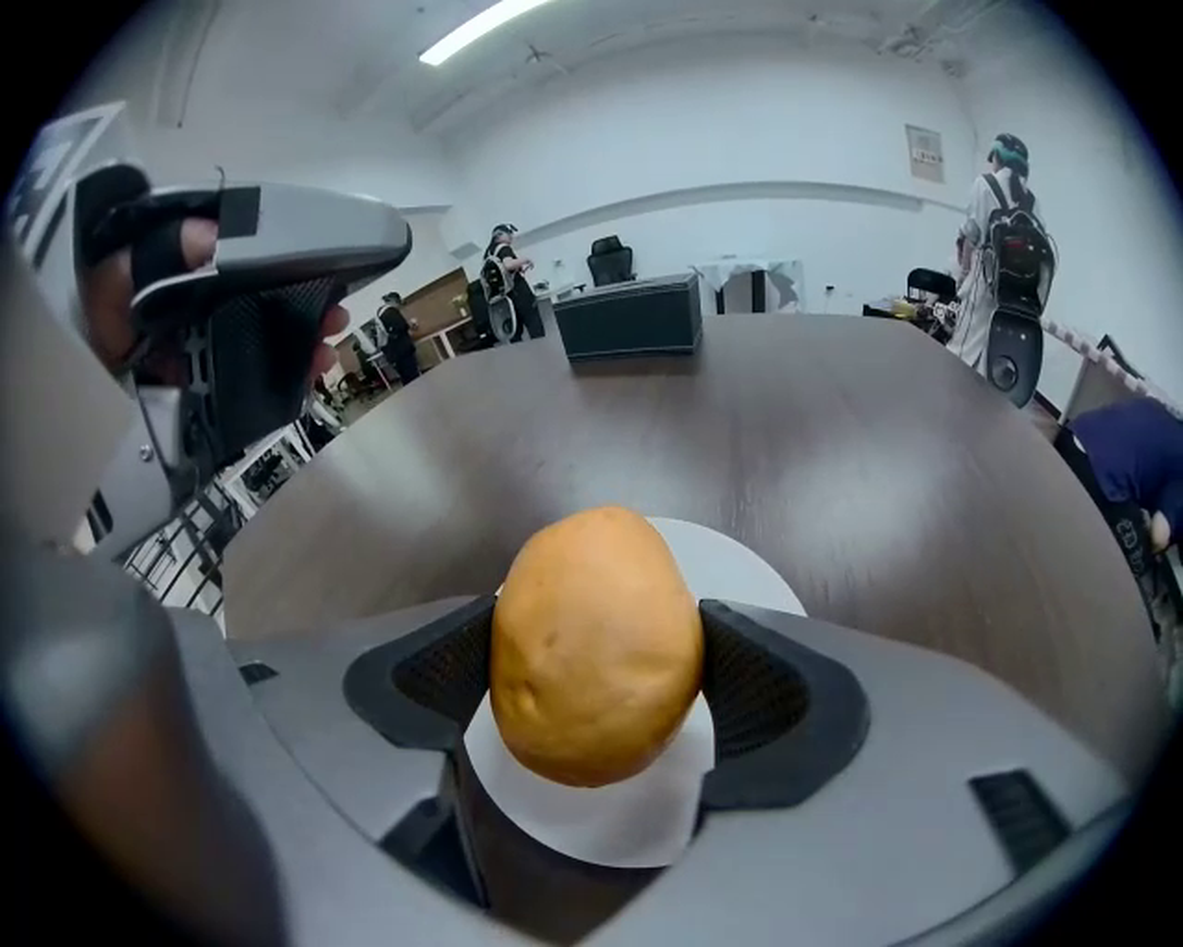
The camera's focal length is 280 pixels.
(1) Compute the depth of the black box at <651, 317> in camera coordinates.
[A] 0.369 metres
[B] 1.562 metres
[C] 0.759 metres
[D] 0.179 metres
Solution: [A]
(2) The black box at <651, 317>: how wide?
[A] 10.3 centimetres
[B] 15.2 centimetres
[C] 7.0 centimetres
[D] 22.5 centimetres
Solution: [A]
